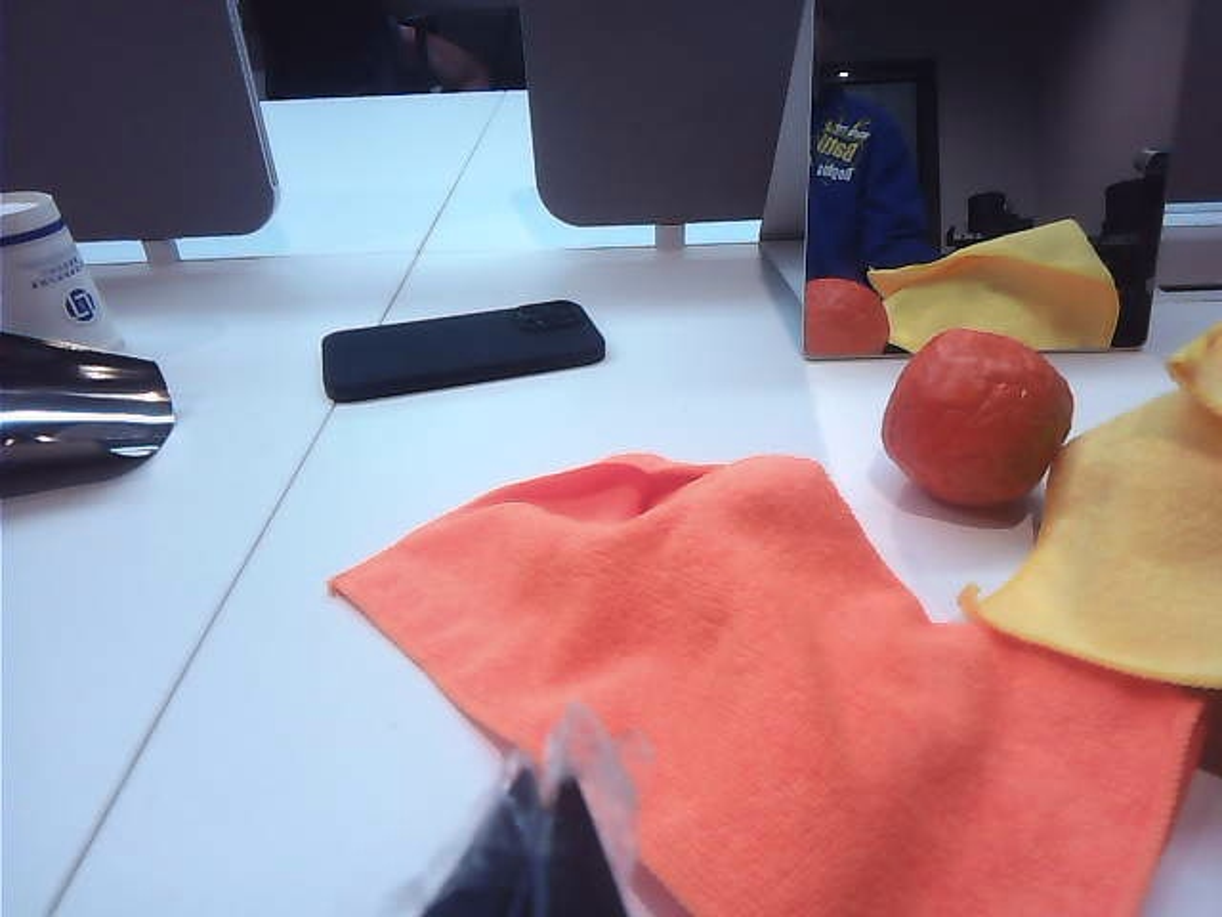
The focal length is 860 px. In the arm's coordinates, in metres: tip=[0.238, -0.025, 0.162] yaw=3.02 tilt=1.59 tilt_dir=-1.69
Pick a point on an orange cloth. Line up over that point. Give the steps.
Orange cloth: at (800, 669)
Going straight down, the gripper lands: below the image
Error right in the image ~ 0.051 m
Error up in the image ~ 0.121 m
Image right, in the arm's axes = (cos(yaw), sin(yaw)) = (cos(3.02), sin(3.02)) = (-0.993, 0.121)
Image up, in the arm's axes = (-sin(yaw), cos(yaw)) = (-0.121, -0.993)
Move = error right * image right + error up * image up = 0.051 * (-0.993, 0.121) + 0.121 * (-0.121, -0.993) = (-0.065, -0.114) m
New position = tip + move = (0.238, -0.025) + (-0.065, -0.114) = (0.173, -0.139) m
Distance to move = sqrt((-0.065)**2 + (-0.114)**2) = 0.131 m
Lined up before the move (within 0.02 m)? 0.131 >= 0.02, so no
